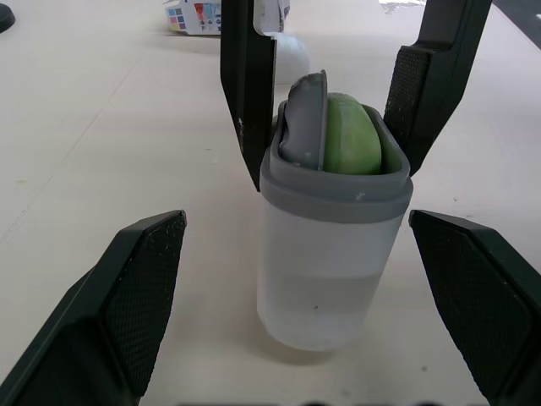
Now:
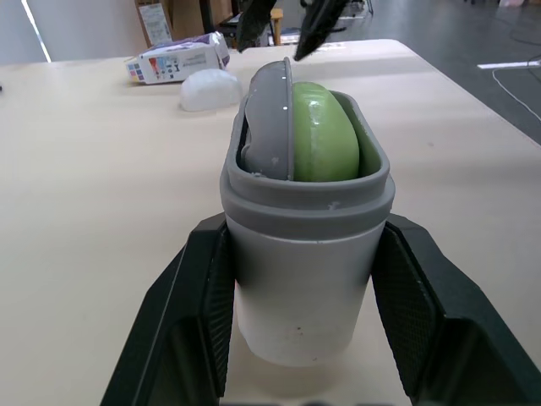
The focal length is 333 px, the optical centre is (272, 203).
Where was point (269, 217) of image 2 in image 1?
moved
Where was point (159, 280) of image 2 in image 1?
on the gripper
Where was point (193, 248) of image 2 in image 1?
on the gripper
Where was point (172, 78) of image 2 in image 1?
[219, 30]
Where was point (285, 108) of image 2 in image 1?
moved
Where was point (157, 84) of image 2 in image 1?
[201, 36]
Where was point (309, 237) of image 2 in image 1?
moved
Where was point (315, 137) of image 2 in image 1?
moved
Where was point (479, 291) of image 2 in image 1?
on the gripper
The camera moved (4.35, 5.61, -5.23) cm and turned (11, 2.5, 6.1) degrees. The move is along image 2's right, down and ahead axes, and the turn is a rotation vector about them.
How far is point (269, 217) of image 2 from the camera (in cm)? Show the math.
Match in image 1: it moved, so can't triangulate
Depth ≈ 6.8 cm
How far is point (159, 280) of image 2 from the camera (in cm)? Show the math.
Match in image 1: it moves with the camera, so can't triangulate
Depth ≈ 6.9 cm
